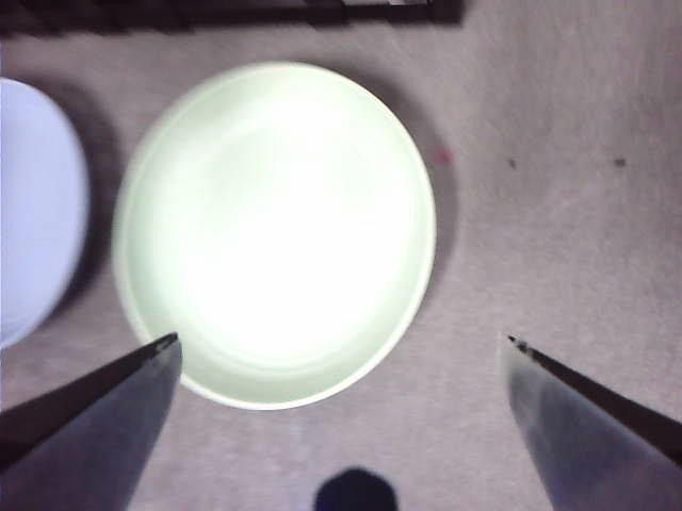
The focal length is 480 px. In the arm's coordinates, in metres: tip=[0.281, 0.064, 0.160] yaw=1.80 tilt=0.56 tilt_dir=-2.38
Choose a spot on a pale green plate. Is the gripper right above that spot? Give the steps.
Pale green plate: pixel (275, 223)
Where the gripper would land: (424, 325)
Gap right in the image ≈ -0.092 m
Gap up in the image ≈ 0.062 m
Image right, in the arm's axes = (cos(yaw), sin(yaw)) = (cos(1.80), sin(1.80)) = (-0.227, 0.974)
Image up, in the arm's axes = (-sin(yaw), cos(yaw)) = (-0.974, -0.227)
Move = gap right · image right + gap up · image up = -0.092 · (-0.227, 0.974) + 0.062 · (-0.974, -0.227) = (-0.040, -0.104) m
Target = tip + move = (0.281, 0.064) + (-0.040, -0.104) = (0.241, -0.040) m
Distance to move = √((-0.040)² + (-0.104)²) = 0.111 m
Lined up (within 0.02 m)? 0.111 ≥ 0.02, so no
